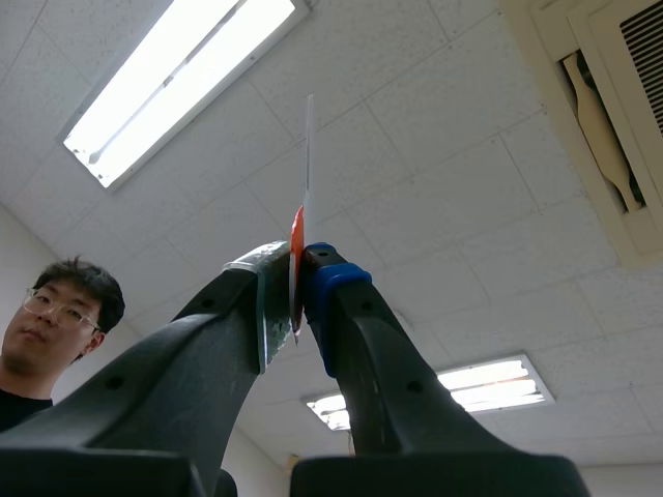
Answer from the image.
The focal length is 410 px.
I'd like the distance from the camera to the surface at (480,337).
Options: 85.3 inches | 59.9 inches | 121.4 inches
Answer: 59.9 inches
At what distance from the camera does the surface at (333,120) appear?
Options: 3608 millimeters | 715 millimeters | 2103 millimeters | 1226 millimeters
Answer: 1226 millimeters
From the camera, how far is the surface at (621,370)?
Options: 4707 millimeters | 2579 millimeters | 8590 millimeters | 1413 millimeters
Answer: 1413 millimeters
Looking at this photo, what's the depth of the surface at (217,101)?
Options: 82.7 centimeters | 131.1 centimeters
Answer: 131.1 centimeters
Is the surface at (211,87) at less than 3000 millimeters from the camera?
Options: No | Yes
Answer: Yes
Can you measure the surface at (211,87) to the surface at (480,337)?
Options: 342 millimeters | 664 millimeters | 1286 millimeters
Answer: 1286 millimeters
